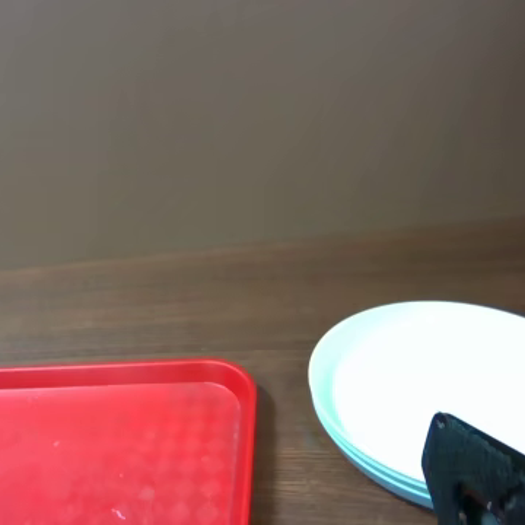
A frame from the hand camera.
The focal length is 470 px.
To reach the round white shallow plate near 416,359, the hand has to go right.
The red tray near 111,444 lies roughly twenty-eight centimetres from the fingertips.
Moving straight along its axis, the tool tip reaches the level of the round white shallow plate near 416,359 after twenty-three centimetres.
